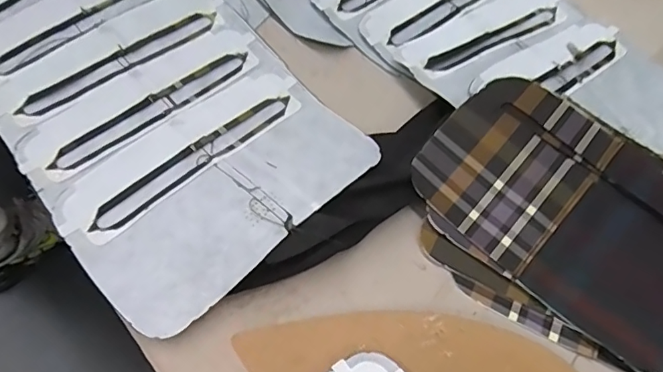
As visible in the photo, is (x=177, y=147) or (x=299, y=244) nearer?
(x=299, y=244)

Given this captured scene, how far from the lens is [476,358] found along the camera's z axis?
0.292 m

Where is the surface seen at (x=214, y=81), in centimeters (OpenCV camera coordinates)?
(-9.1, -8.1, 38.7)

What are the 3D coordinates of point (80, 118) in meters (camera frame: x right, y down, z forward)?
(-0.180, -0.048, 0.357)

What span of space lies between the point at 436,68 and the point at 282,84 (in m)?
0.120

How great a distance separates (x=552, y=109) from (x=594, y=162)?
0.046m

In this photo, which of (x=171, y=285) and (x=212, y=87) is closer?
(x=171, y=285)

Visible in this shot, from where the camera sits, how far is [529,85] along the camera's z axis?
1.188ft

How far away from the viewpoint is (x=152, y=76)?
1.234ft

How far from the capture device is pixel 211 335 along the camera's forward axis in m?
0.291

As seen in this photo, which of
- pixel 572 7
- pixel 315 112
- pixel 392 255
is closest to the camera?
pixel 392 255

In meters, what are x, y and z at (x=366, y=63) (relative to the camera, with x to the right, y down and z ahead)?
(0.029, -0.101, 0.410)

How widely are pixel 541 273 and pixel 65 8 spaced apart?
404mm

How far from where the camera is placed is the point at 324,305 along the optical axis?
0.308 m

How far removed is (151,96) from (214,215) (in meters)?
0.117

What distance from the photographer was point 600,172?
337 mm

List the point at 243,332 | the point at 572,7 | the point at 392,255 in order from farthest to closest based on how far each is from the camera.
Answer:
the point at 572,7
the point at 392,255
the point at 243,332

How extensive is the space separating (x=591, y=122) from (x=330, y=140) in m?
0.185

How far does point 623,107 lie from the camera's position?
1.297ft

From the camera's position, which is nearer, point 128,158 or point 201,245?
point 201,245

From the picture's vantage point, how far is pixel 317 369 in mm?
287

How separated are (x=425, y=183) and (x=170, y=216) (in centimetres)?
16.8

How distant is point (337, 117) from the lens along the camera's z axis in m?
0.376
